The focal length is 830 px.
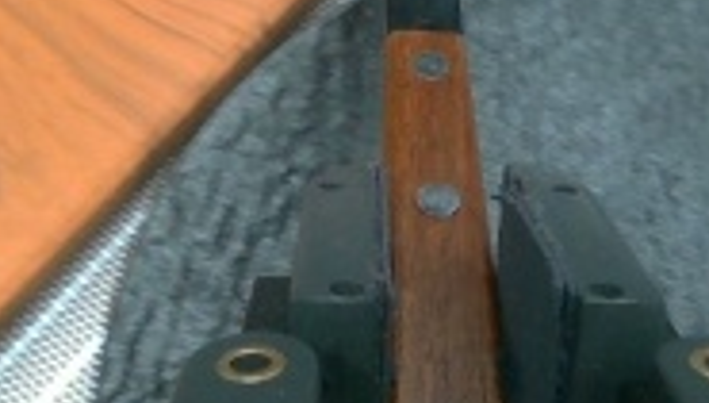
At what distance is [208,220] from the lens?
16.5 cm

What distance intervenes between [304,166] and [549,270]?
3.77 inches

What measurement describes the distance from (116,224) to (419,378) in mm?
113

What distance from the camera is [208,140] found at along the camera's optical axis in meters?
0.171

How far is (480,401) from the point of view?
0.297ft

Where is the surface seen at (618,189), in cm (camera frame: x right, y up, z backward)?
(5.6, 0.2, -17.5)

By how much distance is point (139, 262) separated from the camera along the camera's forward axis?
159 mm

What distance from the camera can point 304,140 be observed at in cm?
17.5

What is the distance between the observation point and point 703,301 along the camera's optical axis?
163mm

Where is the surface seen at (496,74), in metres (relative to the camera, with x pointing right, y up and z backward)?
(0.031, 0.028, -0.182)

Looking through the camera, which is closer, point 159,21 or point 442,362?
point 442,362

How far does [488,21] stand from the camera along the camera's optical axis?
18.5 centimetres

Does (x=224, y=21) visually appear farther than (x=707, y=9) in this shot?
Yes

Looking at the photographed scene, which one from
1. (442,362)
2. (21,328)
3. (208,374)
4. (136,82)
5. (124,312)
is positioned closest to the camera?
(208,374)

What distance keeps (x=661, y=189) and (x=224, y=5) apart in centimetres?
11.4

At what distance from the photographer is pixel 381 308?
0.082 m

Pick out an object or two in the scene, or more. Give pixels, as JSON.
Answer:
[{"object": "knife", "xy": [434, 197]}]
